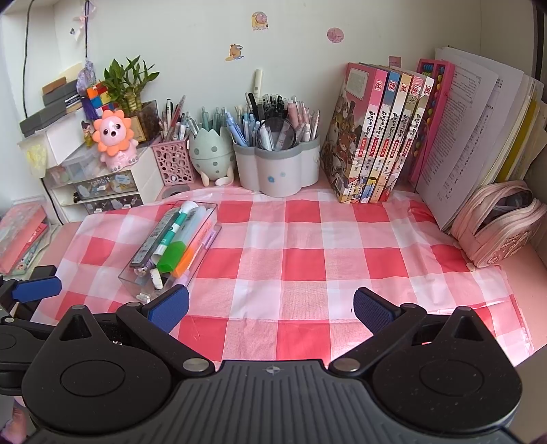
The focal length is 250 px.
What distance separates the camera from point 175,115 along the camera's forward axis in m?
0.42

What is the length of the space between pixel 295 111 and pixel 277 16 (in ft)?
0.69

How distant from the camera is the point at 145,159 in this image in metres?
0.42

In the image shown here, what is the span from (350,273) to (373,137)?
20.0 centimetres

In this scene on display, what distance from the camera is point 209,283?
1.027ft

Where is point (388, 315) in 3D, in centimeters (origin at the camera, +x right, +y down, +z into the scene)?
(4.6, 3.4, 9.1)

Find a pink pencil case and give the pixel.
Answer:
(503, 229)

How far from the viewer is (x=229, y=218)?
0.41 metres

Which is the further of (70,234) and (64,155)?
(70,234)

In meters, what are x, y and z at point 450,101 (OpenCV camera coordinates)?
(0.309, -0.224, 0.323)

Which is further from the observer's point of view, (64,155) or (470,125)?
(64,155)

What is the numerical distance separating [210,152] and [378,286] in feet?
1.14

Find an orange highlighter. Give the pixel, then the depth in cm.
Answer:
(186, 260), 30.0 cm

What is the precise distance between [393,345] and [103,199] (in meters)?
0.51

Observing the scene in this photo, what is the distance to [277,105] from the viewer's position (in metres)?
0.38

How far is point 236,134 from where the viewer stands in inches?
15.28

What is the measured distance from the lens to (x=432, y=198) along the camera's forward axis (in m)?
0.38

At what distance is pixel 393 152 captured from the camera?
35.0 cm
